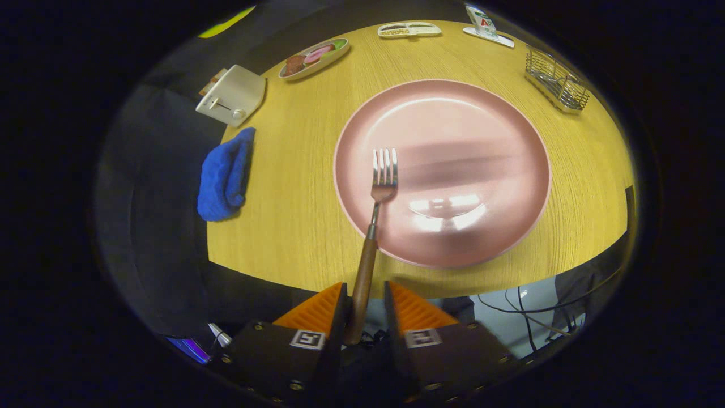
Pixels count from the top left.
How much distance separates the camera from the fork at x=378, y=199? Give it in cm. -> around 17.2 cm
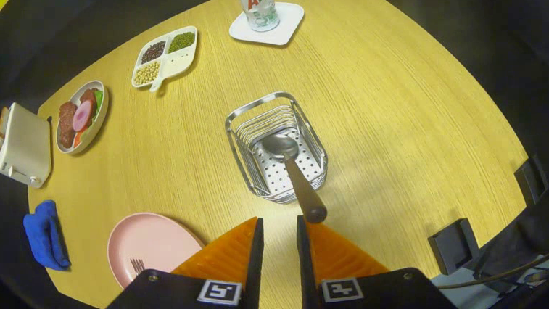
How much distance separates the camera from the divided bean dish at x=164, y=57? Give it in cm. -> around 43.0 cm
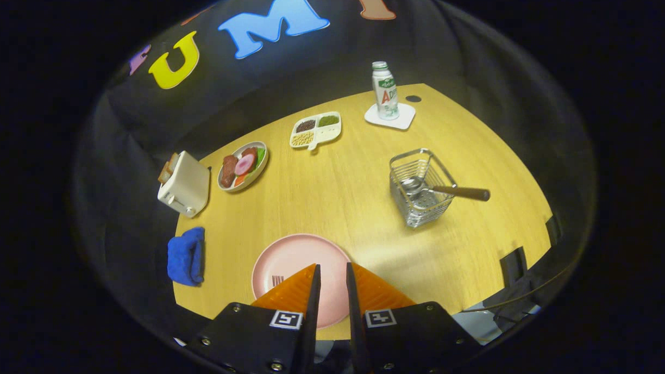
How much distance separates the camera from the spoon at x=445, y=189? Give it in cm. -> around 21.5 cm
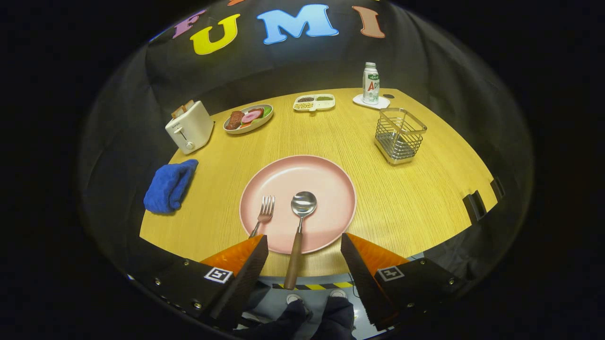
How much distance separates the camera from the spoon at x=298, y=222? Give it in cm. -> around 25.0 cm
